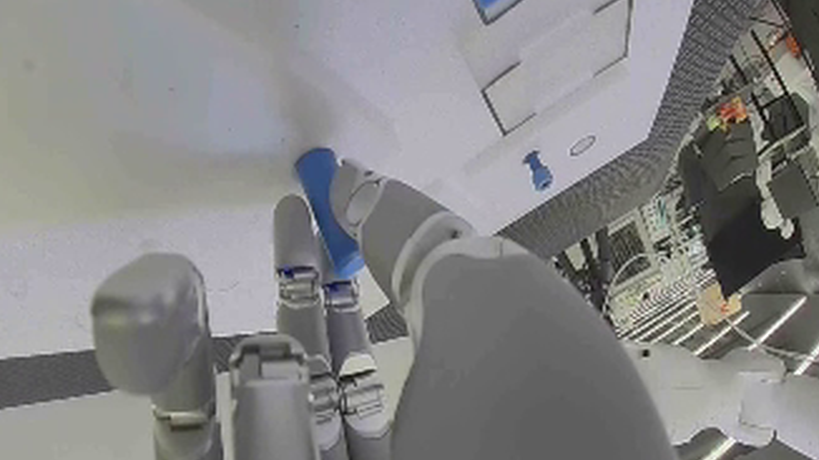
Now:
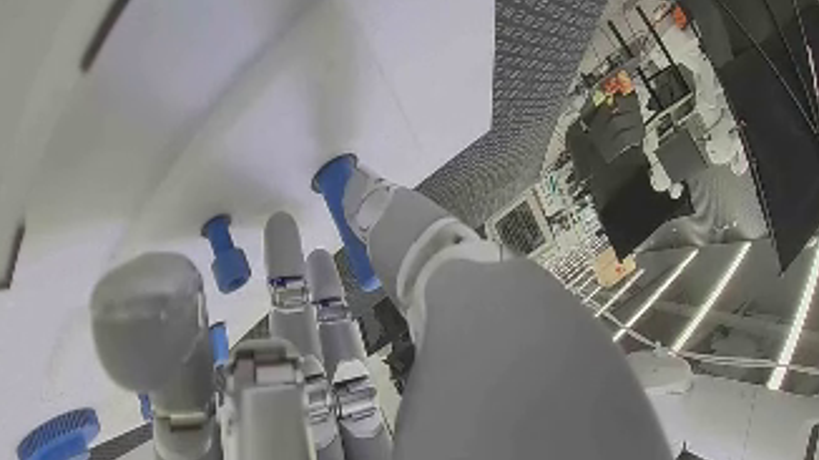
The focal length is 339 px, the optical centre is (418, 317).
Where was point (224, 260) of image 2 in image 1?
[539, 170]
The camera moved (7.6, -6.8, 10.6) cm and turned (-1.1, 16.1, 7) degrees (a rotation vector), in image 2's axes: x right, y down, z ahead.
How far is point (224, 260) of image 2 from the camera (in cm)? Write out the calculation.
In image 1: (539, 170)
Lens distortion: too large to triangulate
Depth ≈ 10.5 cm
